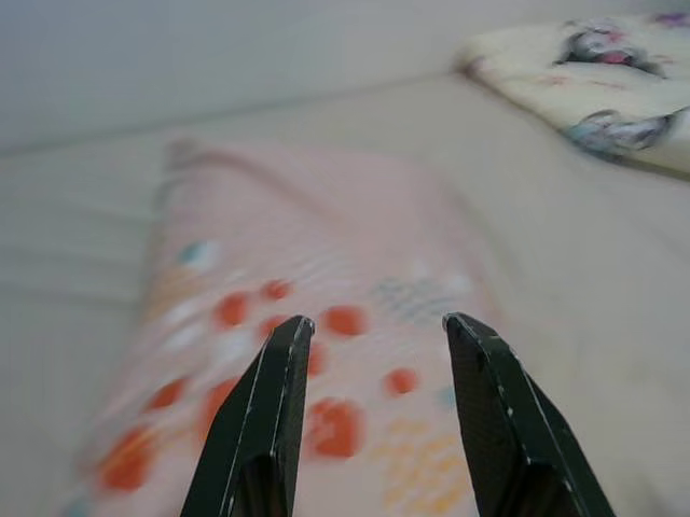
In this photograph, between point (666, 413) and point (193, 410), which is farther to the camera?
point (666, 413)

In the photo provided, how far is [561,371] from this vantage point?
1.521 feet

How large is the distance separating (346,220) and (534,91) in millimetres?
650

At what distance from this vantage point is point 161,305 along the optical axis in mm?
344

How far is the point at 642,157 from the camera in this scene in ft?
2.381

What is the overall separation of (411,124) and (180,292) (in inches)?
24.04

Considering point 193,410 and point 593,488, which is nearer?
point 593,488

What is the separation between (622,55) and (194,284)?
3.361 feet

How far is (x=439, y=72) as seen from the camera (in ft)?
3.219

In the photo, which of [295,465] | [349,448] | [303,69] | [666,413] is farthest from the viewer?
[303,69]

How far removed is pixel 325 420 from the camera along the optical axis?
0.262 m

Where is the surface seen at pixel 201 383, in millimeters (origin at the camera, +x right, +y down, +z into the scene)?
(-93, 79, 274)

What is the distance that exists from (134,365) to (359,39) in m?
0.767

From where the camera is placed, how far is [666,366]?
0.472 m

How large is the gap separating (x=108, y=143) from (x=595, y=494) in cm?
91.4

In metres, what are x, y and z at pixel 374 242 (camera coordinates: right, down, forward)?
(0.023, -0.013, 0.396)

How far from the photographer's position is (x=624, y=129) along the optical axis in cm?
72.7

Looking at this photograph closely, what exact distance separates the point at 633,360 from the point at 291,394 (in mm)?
517

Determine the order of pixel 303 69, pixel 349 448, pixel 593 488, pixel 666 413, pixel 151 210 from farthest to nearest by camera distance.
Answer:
pixel 303 69 → pixel 151 210 → pixel 666 413 → pixel 349 448 → pixel 593 488

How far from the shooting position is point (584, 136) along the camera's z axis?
2.539 ft

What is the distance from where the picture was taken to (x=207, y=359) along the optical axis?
0.289 m

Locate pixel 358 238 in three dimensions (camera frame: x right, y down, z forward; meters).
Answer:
(0.008, -0.017, 0.398)

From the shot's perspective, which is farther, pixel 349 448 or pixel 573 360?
pixel 573 360
